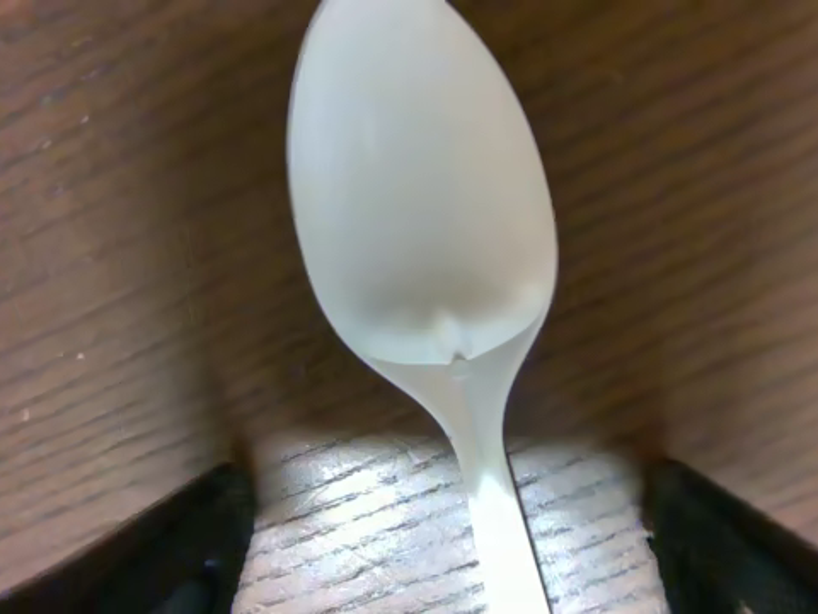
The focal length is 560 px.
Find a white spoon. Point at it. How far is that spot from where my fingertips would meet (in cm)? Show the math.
Where the fingertips would meet: pixel (438, 507), depth: about 9.5 cm
White spoon: pixel (430, 222), depth: about 8.5 cm
Forward = object depth - fingertip depth = 8.5 - 9.5 = -1.0 cm
Right of the fingertips: about -0.1 cm
Down from the fingertips: about -4.7 cm
Total distance = sqrt(forward^2 + right^2 + down^2) = sqrt((-1.0)^2 + (-0.1)^2 + (-4.7)^2) = 4.8 cm
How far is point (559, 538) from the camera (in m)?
0.100
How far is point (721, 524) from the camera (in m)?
0.070
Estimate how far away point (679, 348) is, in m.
0.090
